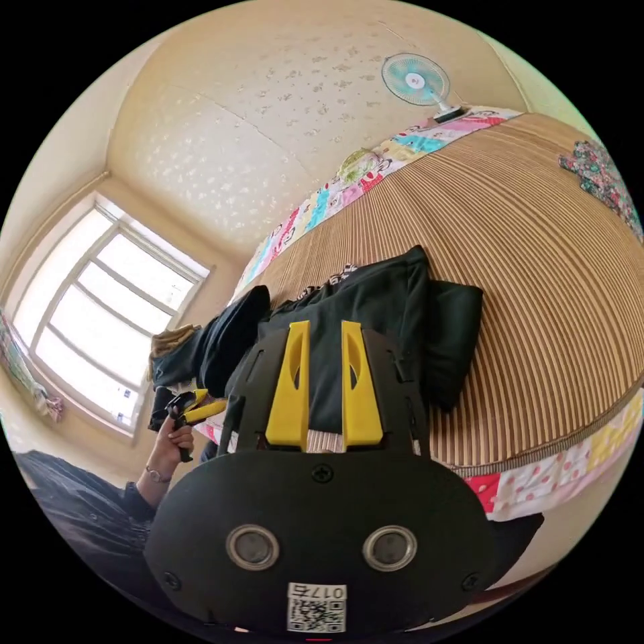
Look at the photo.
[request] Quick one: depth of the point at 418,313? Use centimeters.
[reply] I'd say 21.1 cm.
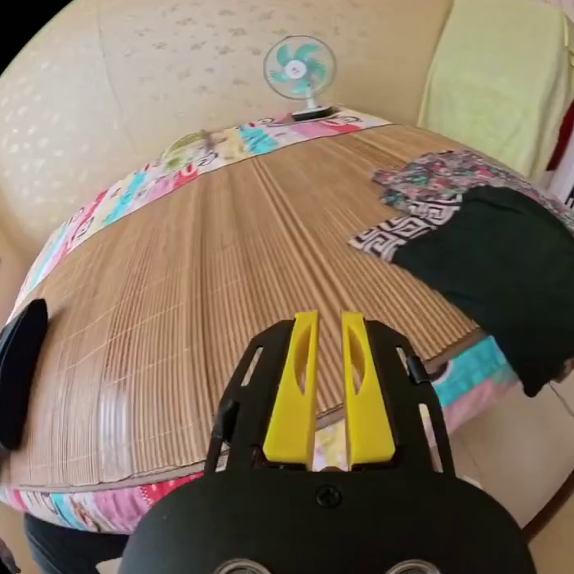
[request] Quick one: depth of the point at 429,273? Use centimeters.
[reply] I'd say 26.3 cm.
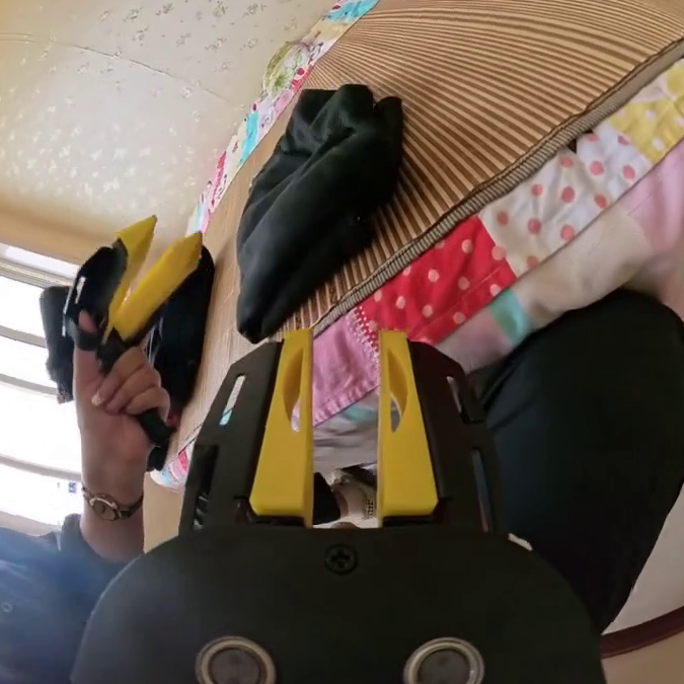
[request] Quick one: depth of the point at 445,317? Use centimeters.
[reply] I'd say 17.9 cm.
